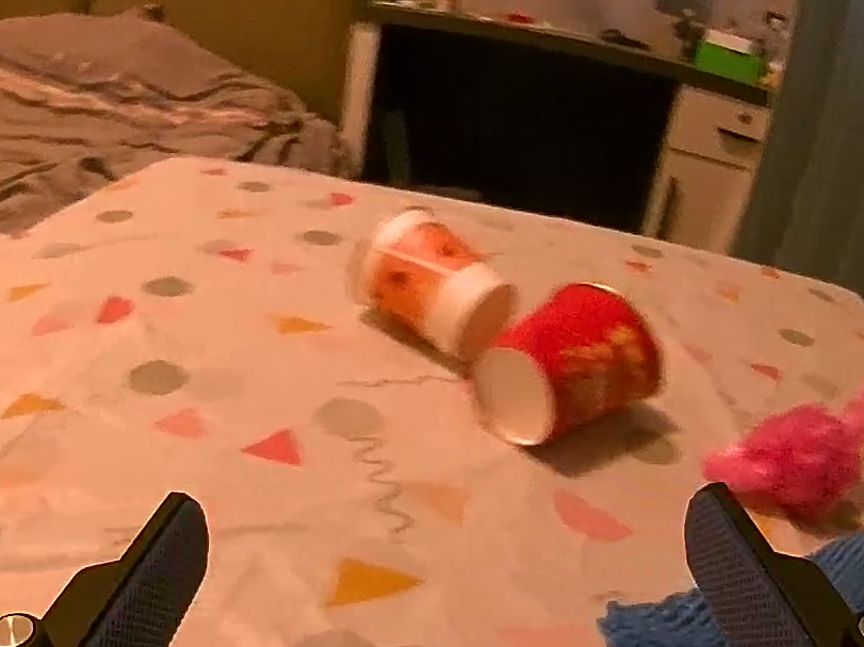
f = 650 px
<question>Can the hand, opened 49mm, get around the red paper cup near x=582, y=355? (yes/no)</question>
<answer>no</answer>
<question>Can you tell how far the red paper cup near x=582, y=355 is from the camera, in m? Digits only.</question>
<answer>0.303</answer>
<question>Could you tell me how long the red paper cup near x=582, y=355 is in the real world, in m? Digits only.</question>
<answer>0.097</answer>
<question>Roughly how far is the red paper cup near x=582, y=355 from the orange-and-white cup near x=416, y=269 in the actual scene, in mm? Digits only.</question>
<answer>109</answer>
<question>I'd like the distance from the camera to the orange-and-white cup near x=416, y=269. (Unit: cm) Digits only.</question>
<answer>36.0</answer>
